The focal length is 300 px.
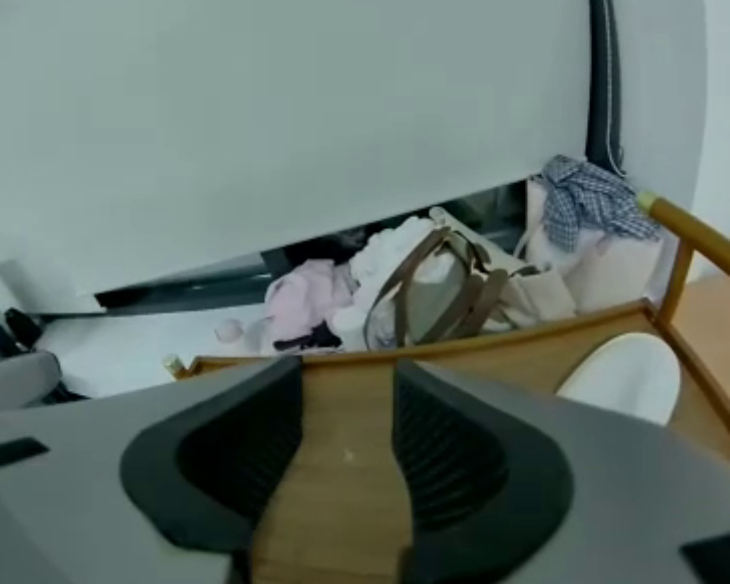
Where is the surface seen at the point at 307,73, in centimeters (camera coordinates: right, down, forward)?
(-11.0, -41.5, 47.4)

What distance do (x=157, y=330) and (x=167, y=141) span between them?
775 millimetres

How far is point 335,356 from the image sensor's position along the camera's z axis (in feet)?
1.270

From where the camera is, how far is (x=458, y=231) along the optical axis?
1.922ft

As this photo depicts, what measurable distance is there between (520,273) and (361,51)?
1.625 feet

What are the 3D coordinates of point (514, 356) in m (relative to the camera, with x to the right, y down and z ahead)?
(0.169, 0.078, 0.335)

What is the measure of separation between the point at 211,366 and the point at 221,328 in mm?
341

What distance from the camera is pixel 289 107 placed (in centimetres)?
51.9

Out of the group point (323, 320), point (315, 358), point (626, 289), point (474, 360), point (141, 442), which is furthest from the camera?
point (323, 320)

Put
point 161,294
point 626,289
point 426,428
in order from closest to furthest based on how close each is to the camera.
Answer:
point 426,428, point 626,289, point 161,294

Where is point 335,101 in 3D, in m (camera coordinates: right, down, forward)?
(-0.056, -0.374, 0.516)

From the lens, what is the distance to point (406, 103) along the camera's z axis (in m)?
0.523

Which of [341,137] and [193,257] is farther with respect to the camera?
[193,257]

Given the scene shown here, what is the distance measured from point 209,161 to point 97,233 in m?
0.489

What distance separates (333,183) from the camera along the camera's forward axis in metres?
0.641

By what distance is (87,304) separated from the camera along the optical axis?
996 mm

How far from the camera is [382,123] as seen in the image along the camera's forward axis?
55.1cm

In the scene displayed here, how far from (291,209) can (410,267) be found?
0.313m

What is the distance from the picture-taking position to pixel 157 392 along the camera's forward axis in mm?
77

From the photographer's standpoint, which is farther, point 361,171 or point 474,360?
point 361,171

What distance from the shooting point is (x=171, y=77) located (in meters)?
0.452

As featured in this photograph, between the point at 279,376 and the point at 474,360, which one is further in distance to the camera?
the point at 474,360

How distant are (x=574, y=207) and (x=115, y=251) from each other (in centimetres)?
120.9
